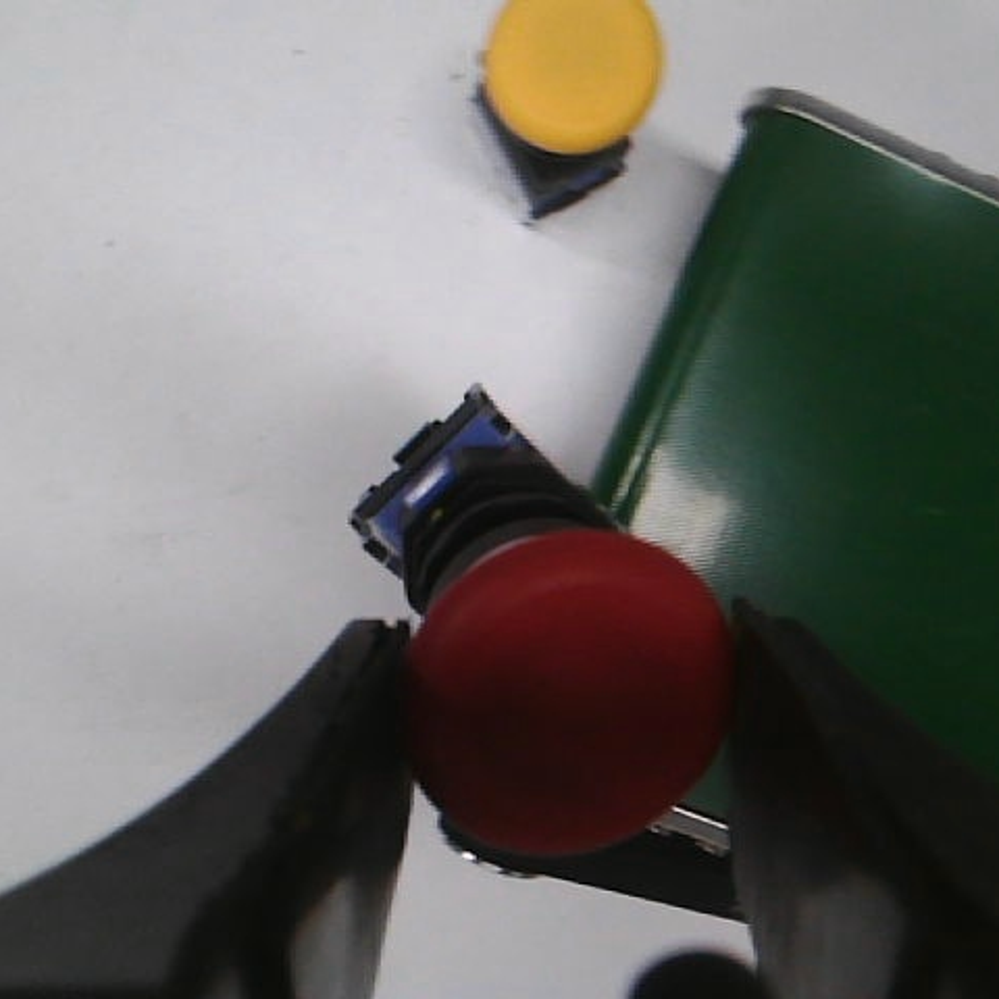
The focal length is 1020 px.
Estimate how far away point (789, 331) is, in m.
0.23
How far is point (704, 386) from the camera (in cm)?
22.7
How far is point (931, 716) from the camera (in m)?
0.23
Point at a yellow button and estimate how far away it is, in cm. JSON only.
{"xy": [569, 63], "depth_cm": 21.8}
